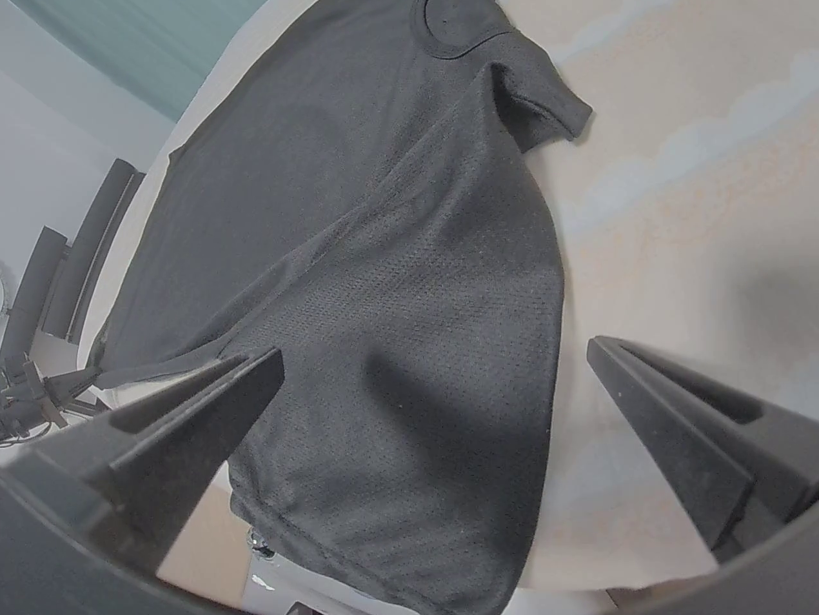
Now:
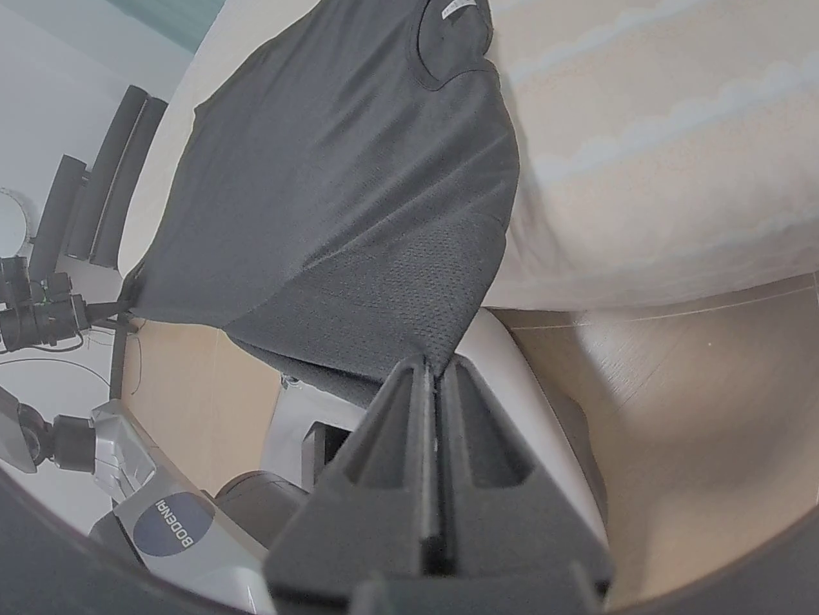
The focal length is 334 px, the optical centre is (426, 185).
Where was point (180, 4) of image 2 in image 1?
[167, 75]
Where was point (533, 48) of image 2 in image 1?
[641, 130]
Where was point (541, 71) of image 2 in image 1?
[673, 182]
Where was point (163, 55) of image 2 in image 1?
[149, 127]
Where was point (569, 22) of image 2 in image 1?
[696, 78]
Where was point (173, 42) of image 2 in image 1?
[158, 113]
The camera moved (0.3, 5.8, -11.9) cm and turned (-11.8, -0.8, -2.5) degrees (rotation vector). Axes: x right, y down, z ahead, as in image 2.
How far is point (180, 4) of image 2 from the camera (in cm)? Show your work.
In image 1: (167, 75)
Lens distortion: too large to triangulate
Depth ≈ 183.1 cm
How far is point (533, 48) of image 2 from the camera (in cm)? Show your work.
In image 1: (641, 130)
Lens distortion: too large to triangulate
Depth ≈ 21.5 cm
